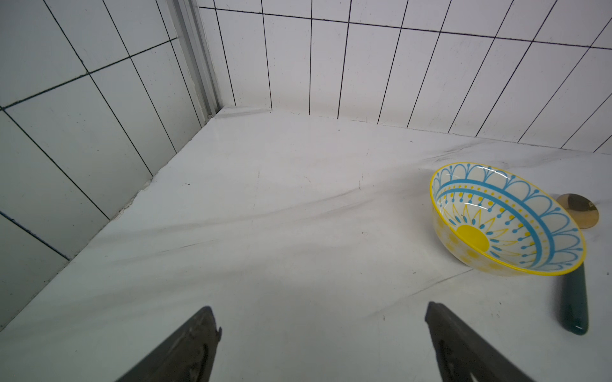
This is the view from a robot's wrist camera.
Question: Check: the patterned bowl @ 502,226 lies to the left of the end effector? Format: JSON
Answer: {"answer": false}

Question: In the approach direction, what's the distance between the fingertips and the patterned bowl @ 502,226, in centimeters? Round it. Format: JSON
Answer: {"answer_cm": 12}

